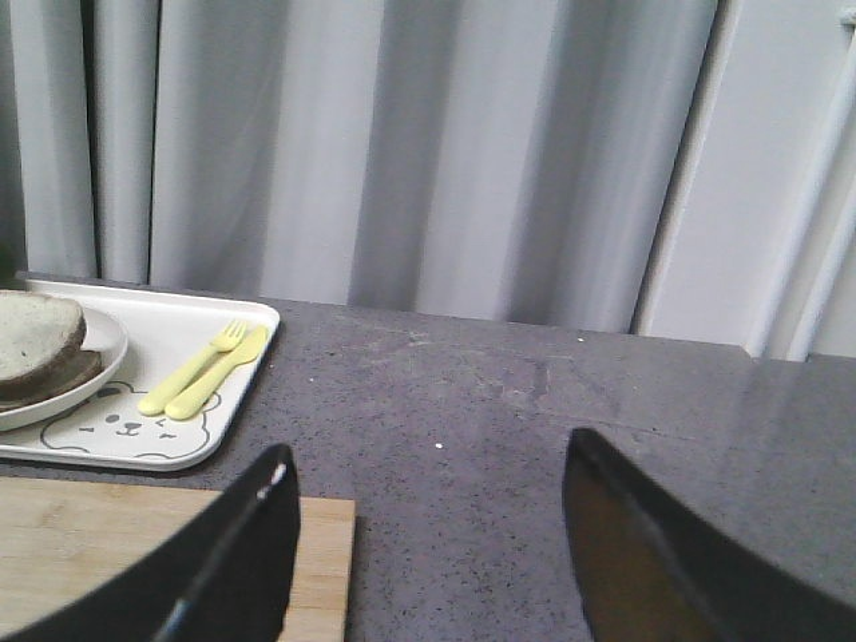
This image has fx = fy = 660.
The white rectangular tray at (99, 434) — left of the gripper or not? Answer yes or no.
=> yes
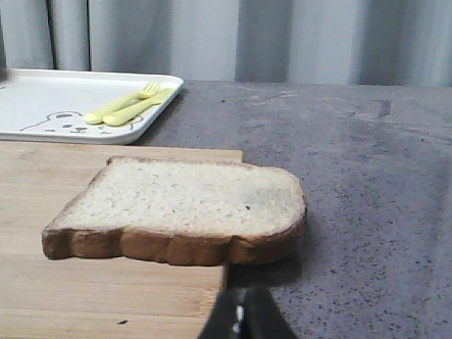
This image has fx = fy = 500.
The bread — left of the gripper or not? Answer yes or no.
=> yes
